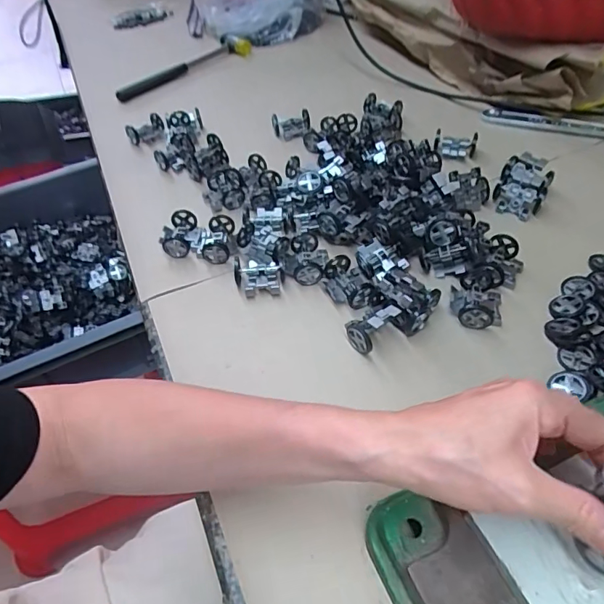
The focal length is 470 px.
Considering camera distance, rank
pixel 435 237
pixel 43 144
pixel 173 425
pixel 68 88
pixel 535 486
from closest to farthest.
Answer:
pixel 535 486
pixel 173 425
pixel 435 237
pixel 43 144
pixel 68 88

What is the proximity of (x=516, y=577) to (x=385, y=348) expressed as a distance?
19.2 centimetres

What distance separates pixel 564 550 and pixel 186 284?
0.356 metres

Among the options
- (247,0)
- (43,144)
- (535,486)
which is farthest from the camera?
(43,144)

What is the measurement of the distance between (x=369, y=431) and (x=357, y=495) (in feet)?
0.341

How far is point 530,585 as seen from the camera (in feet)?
0.816

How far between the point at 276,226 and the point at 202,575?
1.096 feet

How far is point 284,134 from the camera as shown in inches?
24.85

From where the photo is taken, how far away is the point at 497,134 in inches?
23.53

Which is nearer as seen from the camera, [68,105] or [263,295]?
[263,295]

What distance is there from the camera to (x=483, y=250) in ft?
1.500

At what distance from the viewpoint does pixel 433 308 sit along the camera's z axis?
426 millimetres

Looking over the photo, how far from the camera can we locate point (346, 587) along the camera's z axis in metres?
0.297

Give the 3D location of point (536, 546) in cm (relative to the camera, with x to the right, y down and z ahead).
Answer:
(12.3, 12.8, 26.0)

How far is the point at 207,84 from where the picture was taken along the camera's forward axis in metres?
0.777

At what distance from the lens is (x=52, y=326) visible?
668 millimetres

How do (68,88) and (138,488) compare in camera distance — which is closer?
(138,488)

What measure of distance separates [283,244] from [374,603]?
0.302 m

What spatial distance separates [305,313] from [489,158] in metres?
0.314

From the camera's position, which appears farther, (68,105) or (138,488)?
(68,105)

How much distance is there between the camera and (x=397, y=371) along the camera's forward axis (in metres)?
0.404

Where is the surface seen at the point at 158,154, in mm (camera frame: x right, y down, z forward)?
(-177, -181, 571)

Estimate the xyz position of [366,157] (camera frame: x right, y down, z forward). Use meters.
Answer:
(0.070, -0.157, 0.516)
